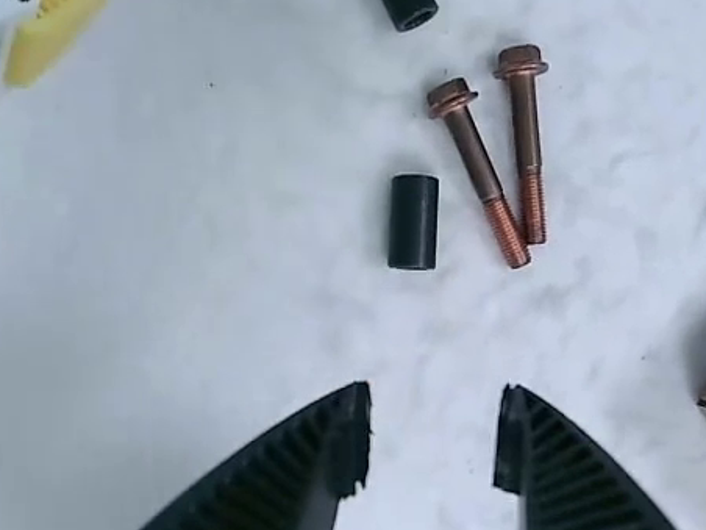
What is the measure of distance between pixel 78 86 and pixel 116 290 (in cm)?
7.1

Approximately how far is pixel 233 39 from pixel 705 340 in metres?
0.197

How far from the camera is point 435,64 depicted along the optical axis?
248mm

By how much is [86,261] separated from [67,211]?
0.72 inches

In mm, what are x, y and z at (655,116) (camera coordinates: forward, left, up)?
(249, -108, 53)

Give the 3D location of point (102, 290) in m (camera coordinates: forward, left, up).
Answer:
(0.251, 0.086, -0.009)

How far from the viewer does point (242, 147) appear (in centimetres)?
25.1

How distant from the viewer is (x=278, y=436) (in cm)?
11.3

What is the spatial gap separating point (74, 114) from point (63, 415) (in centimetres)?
10.3

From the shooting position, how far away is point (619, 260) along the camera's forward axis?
0.249 m

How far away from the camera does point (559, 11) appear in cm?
24.9

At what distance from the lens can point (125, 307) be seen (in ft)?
0.824

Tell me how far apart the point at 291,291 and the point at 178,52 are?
0.298 ft

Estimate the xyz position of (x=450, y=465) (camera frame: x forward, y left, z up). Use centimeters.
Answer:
(24.5, -3.4, -7.0)

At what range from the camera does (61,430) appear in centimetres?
24.7

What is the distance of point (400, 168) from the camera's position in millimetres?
249

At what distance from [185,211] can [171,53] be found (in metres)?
0.054

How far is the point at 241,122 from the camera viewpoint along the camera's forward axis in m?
0.251
